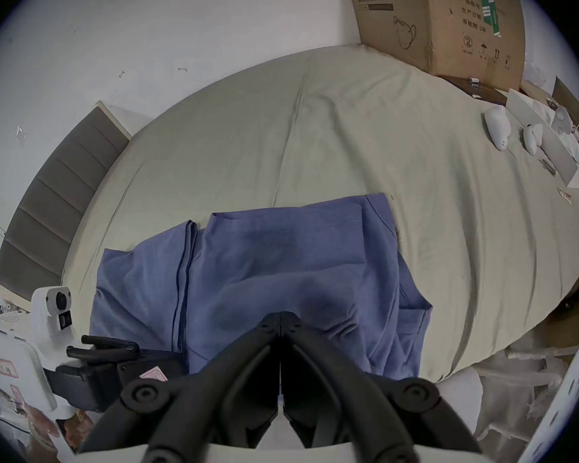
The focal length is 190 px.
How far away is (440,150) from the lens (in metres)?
0.203

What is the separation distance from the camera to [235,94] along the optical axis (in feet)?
1.660

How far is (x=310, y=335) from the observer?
7.7cm

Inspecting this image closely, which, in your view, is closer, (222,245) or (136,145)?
(222,245)

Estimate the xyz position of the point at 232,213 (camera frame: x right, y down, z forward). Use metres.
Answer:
(-0.065, -0.021, 0.217)

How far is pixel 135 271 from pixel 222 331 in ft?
0.541

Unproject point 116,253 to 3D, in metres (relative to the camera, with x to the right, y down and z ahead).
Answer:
(-0.293, 0.037, 0.242)

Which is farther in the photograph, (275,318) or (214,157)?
(214,157)

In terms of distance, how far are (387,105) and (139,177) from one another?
625 mm

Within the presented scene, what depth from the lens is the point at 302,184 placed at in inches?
9.12

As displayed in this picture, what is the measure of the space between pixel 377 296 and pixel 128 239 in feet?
1.394

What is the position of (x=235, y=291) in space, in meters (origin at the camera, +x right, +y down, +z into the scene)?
(-0.051, 0.057, 0.175)

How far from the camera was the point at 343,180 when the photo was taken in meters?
0.218

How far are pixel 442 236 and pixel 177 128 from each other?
73.4 cm

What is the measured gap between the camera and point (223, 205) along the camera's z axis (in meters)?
0.255

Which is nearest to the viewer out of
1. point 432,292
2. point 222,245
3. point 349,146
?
point 432,292

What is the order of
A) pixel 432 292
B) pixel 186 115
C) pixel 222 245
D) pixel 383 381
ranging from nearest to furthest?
pixel 383 381
pixel 432 292
pixel 222 245
pixel 186 115

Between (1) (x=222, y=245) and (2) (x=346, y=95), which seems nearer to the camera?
(1) (x=222, y=245)

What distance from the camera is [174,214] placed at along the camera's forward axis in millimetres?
282

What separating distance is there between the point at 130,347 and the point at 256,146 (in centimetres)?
32.2

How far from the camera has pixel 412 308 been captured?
135mm

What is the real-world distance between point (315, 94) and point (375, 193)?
12.07 inches

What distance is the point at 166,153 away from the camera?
1.420ft
